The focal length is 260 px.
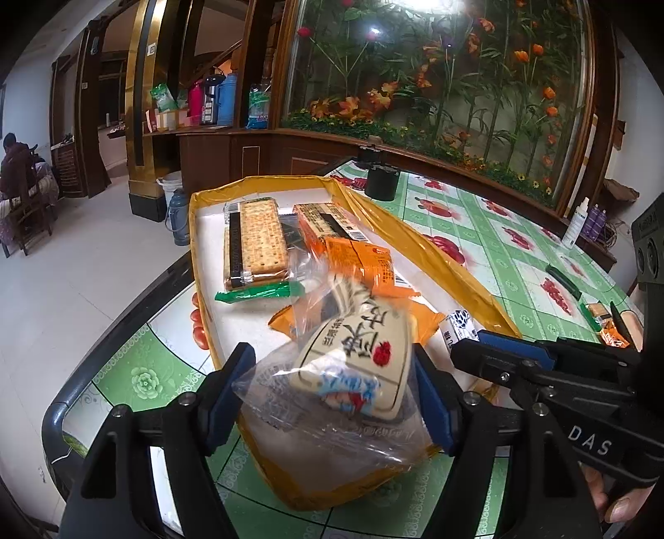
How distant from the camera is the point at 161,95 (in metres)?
1.110

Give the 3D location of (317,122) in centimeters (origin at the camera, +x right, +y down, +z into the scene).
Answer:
(-6.8, -86.3, 122.1)

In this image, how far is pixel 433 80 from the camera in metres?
0.938

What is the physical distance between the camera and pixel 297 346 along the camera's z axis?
0.090 meters

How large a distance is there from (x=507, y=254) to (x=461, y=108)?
115.1cm

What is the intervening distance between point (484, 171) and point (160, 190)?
2226mm

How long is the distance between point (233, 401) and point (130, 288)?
1532 mm

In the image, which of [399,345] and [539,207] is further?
[539,207]

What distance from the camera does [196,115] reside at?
1346mm

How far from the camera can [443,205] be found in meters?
0.487

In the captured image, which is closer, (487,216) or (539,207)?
(487,216)

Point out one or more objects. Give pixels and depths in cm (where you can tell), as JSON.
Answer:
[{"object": "clear-wrapped snack bag", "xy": [353, 365]}, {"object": "barcode-labelled pack", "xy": [328, 220], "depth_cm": 27.1}, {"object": "black container", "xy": [382, 180], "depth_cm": 41.7}, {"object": "green wrapper", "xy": [253, 294], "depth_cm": 16.4}, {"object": "cracker pack", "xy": [257, 245], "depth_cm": 17.9}, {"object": "yellow-rimmed tray", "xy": [195, 265], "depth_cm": 15.3}]

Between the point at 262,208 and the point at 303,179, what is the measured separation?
0.116 meters

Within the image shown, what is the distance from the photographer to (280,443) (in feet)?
0.320

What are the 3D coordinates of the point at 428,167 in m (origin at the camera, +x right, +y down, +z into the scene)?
(0.513, -0.580, 1.169)

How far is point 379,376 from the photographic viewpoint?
83 millimetres

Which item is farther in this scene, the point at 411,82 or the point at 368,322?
the point at 411,82

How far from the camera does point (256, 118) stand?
4.029ft
